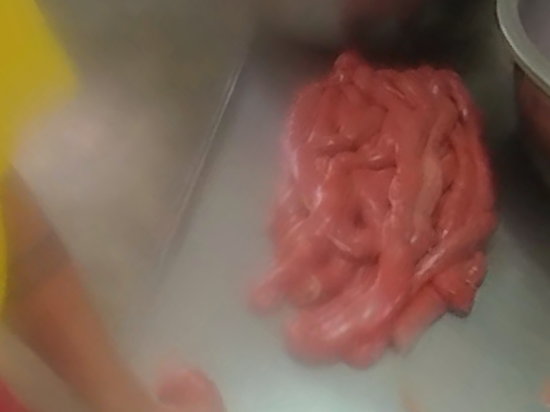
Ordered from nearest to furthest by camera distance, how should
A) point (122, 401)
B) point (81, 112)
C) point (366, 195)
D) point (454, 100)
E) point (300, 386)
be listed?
1. point (122, 401)
2. point (300, 386)
3. point (366, 195)
4. point (454, 100)
5. point (81, 112)

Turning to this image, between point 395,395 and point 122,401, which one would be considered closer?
point 122,401

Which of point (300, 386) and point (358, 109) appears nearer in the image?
point (300, 386)

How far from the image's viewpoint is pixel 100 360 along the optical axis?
51.2 centimetres

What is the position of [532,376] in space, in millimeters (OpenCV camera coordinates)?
(273, 181, 644)

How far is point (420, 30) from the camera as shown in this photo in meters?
1.039

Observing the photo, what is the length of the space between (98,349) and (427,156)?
1.680ft

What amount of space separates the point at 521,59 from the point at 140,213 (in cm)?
172.5

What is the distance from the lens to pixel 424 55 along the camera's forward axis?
3.468 feet

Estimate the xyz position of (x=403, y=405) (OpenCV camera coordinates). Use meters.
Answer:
(0.130, 0.203, 0.612)

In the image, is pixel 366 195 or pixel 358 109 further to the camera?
pixel 358 109

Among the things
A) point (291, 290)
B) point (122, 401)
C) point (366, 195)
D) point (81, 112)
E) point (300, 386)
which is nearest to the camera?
point (122, 401)

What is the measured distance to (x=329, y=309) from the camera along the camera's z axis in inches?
25.53

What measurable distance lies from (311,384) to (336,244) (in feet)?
0.589

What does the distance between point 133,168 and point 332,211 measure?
1.606m

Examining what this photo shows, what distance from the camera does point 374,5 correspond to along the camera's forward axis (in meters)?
1.117

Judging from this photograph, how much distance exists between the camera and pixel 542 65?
0.654 m

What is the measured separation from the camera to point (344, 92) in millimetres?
955

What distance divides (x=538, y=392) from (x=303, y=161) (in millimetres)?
393

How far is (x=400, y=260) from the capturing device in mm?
729

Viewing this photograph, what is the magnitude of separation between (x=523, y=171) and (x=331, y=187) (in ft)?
0.853

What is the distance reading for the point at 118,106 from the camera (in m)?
2.301

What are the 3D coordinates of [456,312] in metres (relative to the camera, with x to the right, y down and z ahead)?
(0.212, 0.124, 0.704)
